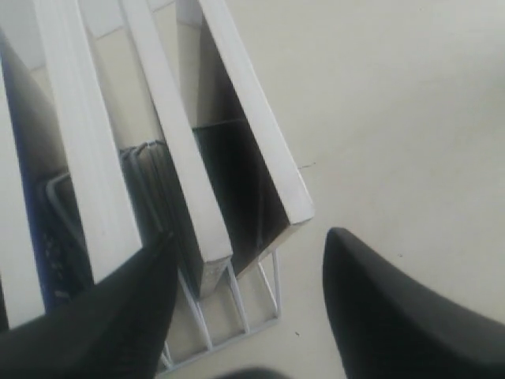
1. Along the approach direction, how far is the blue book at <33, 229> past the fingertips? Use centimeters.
Around 2.0 centimeters
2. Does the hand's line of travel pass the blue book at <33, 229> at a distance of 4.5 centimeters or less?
Nope
